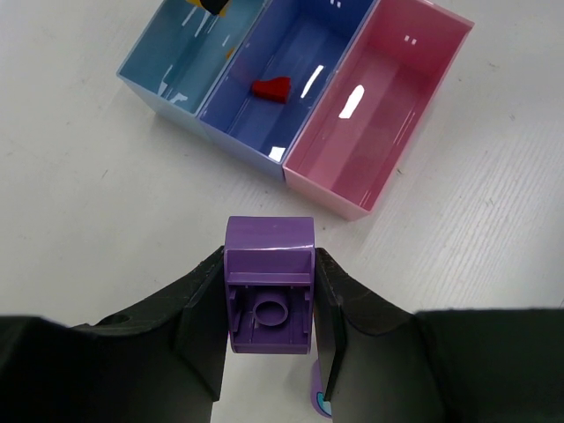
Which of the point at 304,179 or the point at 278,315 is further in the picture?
the point at 304,179

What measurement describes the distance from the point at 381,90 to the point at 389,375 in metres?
0.322

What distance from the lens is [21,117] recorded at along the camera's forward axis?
33.7cm

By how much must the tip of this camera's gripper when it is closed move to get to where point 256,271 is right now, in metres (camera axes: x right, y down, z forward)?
(-0.004, 0.004, -0.026)

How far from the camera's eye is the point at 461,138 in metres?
0.321

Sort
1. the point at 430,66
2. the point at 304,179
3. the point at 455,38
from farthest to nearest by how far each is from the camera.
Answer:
the point at 430,66
the point at 455,38
the point at 304,179

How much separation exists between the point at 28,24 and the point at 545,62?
511 millimetres

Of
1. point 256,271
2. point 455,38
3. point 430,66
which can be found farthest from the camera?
point 430,66

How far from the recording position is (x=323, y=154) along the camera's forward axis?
0.319 meters

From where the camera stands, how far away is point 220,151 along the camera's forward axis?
12.88 inches

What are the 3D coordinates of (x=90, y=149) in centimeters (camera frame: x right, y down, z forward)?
(-18.8, -6.5, 33.2)

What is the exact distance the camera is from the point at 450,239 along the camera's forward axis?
31.1cm

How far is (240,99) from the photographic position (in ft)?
1.012

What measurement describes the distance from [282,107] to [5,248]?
29.4 cm

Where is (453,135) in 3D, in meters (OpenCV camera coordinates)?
(0.158, -0.076, 0.321)

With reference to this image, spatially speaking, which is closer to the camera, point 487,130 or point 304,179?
point 304,179

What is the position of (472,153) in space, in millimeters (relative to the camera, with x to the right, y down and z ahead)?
(175, -58, 319)

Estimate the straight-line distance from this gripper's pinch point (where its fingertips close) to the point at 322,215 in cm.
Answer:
17.4

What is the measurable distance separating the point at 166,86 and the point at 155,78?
2.1 cm

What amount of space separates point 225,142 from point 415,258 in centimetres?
19.6

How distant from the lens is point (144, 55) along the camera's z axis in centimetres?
27.6

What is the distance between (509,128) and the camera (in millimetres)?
320

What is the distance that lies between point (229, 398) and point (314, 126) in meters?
0.247

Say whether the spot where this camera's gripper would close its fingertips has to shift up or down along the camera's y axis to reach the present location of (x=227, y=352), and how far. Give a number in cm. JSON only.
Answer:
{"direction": "down", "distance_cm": 10.5}

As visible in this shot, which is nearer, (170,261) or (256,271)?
(256,271)

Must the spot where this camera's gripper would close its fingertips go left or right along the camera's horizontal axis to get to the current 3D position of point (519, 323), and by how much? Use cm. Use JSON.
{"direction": "right", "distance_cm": 2.8}

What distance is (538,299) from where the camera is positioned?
30.3cm
